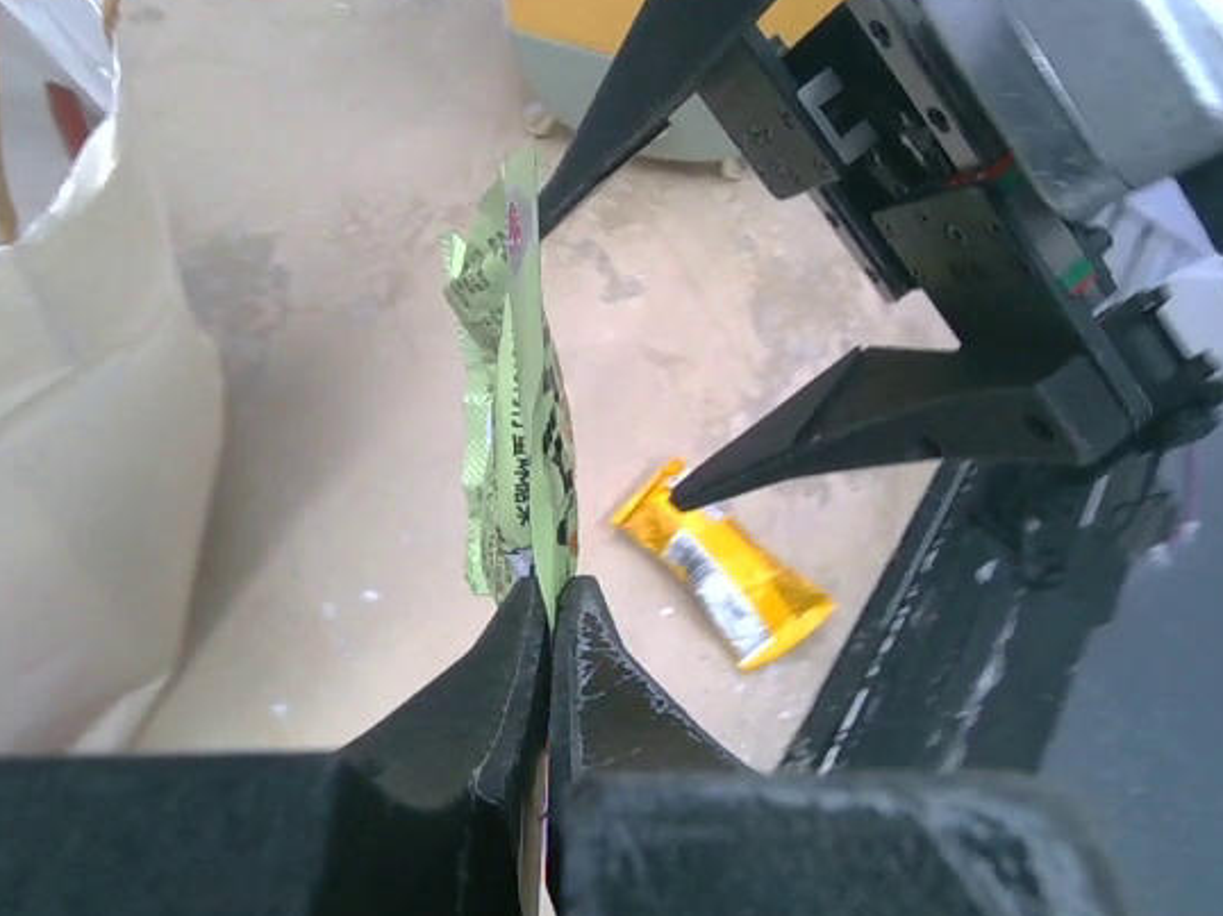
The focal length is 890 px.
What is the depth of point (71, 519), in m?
0.276
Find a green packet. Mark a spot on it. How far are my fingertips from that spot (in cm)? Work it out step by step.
Where the fingertips would meet: pixel (557, 595), depth ≈ 14.8 cm
Green packet: pixel (517, 410), depth ≈ 13.1 cm
Ahead = object depth - fingertip depth = 13.1 - 14.8 = -1.7 cm
Right of the fingertips ≈ -0.5 cm
Down from the fingertips ≈ -3.0 cm
Straight-line distance = sqrt(ahead^2 + right^2 + down^2) = sqrt((-1.7)^2 + (-0.5)^2 + (-3.0)^2) = 3.5 cm
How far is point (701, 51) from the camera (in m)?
0.178
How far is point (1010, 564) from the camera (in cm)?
57.5
